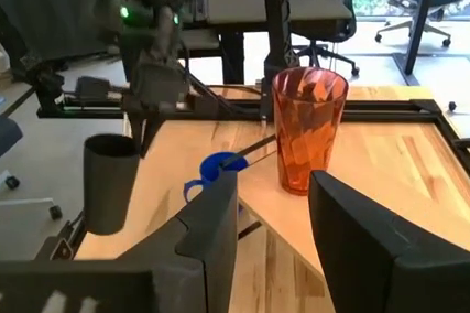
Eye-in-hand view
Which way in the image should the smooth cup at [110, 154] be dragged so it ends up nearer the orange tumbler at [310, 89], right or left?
Right
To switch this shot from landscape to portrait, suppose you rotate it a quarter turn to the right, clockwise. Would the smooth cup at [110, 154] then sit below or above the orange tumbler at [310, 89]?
Above
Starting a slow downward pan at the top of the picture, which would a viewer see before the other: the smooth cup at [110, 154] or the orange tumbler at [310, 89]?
The orange tumbler
